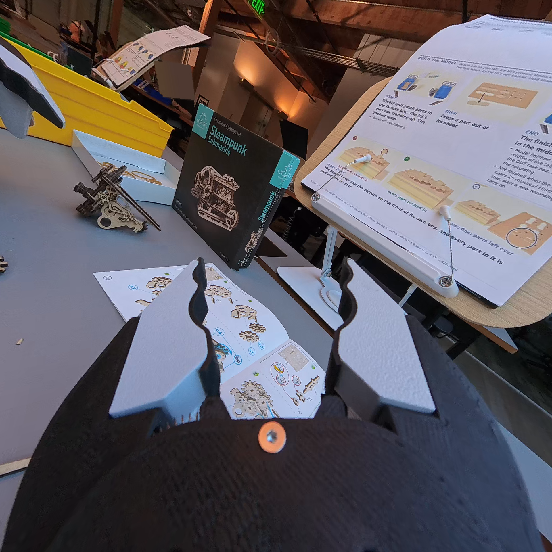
Estimate the distance that separates the open instruction booklet at (x=239, y=328) and the partly built wooden model at (x=110, y=203).
Answer:
21.0 cm
Would you say the yellow bin at (x=89, y=110) lies more than 80 cm from where the camera is? (yes/no)
Answer:
no
Note to self: check how much farther the black kit box at (x=233, y=191) is from the camera than the open instruction booklet at (x=239, y=328).
Answer:
8.7 cm
how far is it the yellow bin at (x=89, y=110) to pixel (x=544, y=521)
Answer:
81.3 cm
Checking: how far is the partly built wooden model at (x=110, y=203) from my camera right now?
Answer:
26.9 cm
What's the distance from my viewpoint to pixel (x=157, y=13)?
Answer:
484.2 cm
